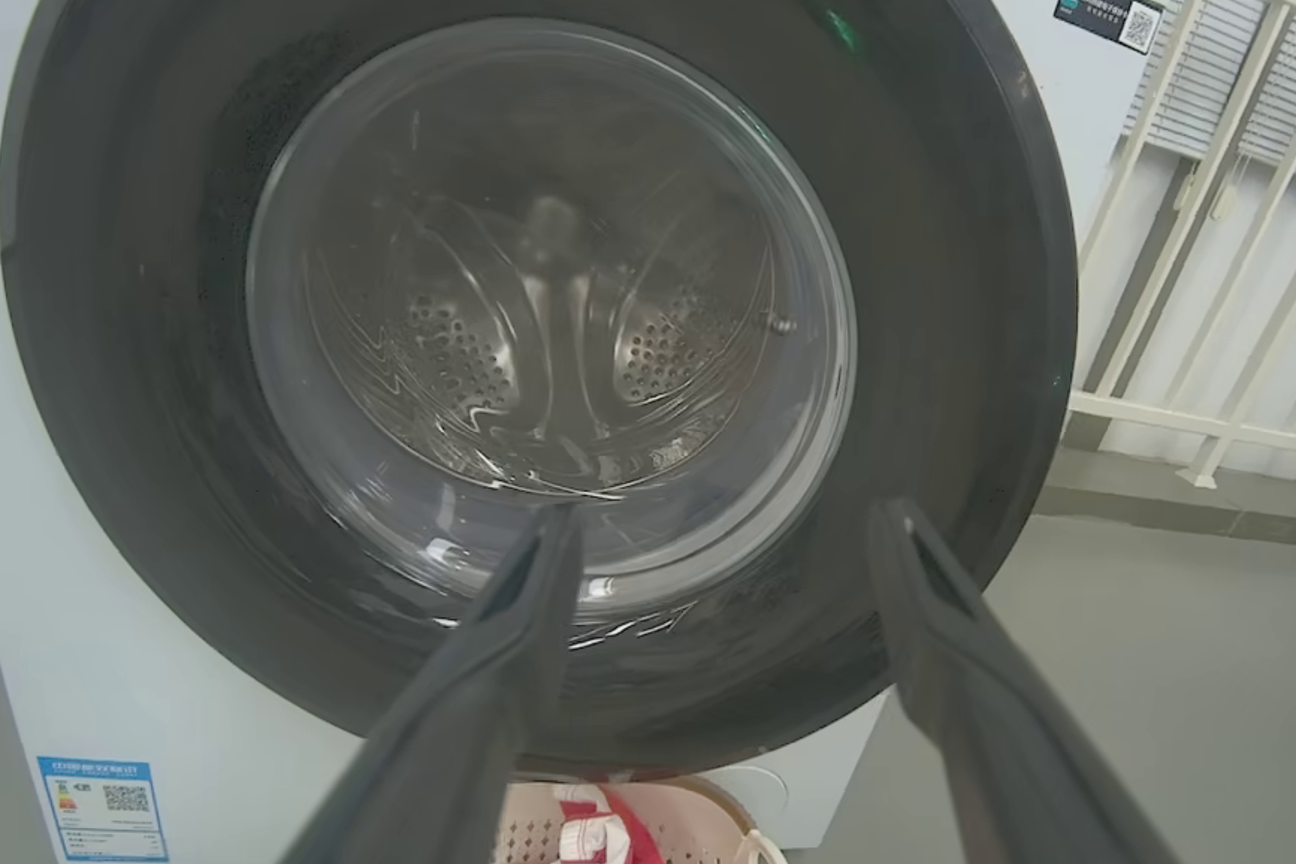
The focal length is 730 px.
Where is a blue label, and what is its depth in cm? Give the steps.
Location: (103, 806)
Opposite edges: (50, 809), (158, 811)
Span in the image = √((158 − 50)² + (811 − 809)²) = 108 px
Real span ≈ 7.3 cm
Depth = focal length × real span ÷ span in the image = 730 × 7.3 ÷ 108 = 49.3 cm
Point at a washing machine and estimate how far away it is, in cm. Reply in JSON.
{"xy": [476, 201], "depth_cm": 38.6}
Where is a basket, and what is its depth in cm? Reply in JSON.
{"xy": [715, 848], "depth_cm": 54.4}
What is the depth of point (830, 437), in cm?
45.6
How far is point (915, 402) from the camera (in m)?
0.43
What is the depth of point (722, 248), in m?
0.41
